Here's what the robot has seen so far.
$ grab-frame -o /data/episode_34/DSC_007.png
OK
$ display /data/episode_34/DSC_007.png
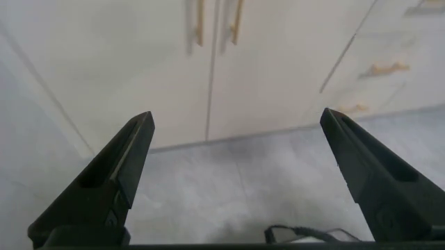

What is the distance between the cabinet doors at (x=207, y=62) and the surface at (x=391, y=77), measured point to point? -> roughly 74.1 centimetres
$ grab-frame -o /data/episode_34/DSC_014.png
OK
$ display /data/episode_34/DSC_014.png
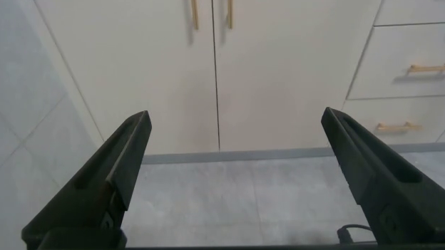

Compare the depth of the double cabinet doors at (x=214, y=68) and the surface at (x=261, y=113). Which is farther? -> the surface at (x=261, y=113)
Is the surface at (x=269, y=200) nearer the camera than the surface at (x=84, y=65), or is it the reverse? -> the surface at (x=84, y=65)
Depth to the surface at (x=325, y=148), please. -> roughly 90.3 centimetres
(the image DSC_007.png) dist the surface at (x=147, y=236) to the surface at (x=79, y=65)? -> roughly 57.1 centimetres
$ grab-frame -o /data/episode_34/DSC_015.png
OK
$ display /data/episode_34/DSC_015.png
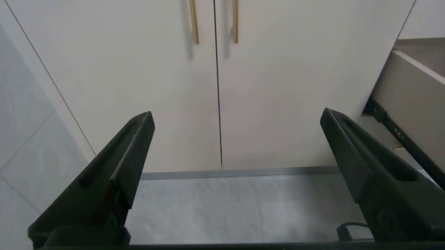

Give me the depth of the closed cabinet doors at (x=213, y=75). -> roughly 53.0 centimetres
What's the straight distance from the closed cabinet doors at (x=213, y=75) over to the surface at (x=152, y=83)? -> roughly 14.4 centimetres
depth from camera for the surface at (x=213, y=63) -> roughly 51.0 centimetres
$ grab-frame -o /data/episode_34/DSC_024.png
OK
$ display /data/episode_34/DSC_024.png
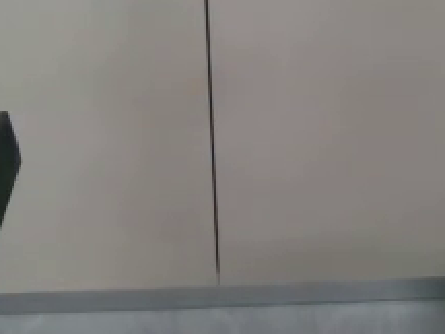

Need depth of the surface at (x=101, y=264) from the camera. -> roughly 72.5 centimetres
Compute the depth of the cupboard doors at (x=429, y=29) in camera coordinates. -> roughly 55.3 centimetres
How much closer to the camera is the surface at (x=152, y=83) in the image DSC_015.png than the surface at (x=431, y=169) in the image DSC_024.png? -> 12.4 centimetres
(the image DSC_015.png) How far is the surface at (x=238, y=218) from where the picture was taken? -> roughly 74.1 centimetres
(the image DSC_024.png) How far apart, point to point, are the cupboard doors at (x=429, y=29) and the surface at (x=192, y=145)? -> roughly 23.0 centimetres
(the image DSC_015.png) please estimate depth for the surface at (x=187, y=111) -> roughly 59.5 centimetres
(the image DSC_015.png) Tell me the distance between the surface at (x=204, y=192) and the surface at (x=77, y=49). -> roughly 57.9 centimetres
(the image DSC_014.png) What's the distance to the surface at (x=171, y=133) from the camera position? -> roughly 76.0 centimetres
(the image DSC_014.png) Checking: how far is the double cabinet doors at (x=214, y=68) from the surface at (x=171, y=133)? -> roughly 26.9 centimetres
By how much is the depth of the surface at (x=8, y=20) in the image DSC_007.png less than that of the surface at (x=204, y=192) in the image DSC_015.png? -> 43.1 centimetres
